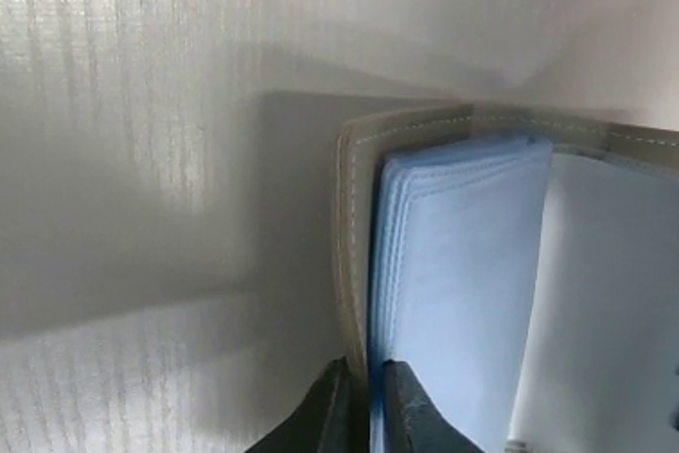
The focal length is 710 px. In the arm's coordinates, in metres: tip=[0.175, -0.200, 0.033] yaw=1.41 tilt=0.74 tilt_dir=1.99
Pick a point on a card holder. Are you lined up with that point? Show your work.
Card holder: at (496, 283)
Spot straight below the gripper: (359, 379)
Gap right in the picture ≈ 0.044 m
Gap up in the picture ≈ 0.007 m
Picture right, in the arm's axes = (cos(yaw), sin(yaw)) = (cos(1.41), sin(1.41)) = (0.160, 0.987)
Picture up, in the arm's axes = (-sin(yaw), cos(yaw)) = (-0.987, 0.160)
Move = gap right · picture right + gap up · picture up = 0.044 · (0.160, 0.987) + 0.007 · (-0.987, 0.160) = (0.000, 0.045) m
Goal = tip + move = (0.175, -0.200) + (0.000, 0.045) = (0.175, -0.155) m
Distance to move = √(0.000² + 0.045²) = 0.045 m
Lined up (within 0.02 m)? 0.045 ≥ 0.02, so no
